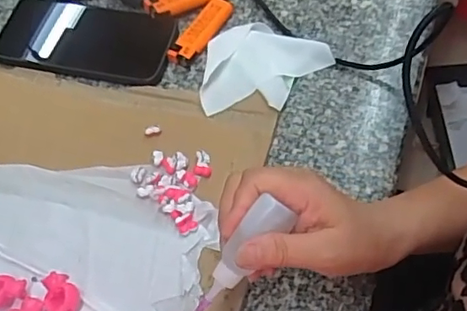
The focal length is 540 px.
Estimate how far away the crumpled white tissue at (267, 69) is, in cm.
50.0
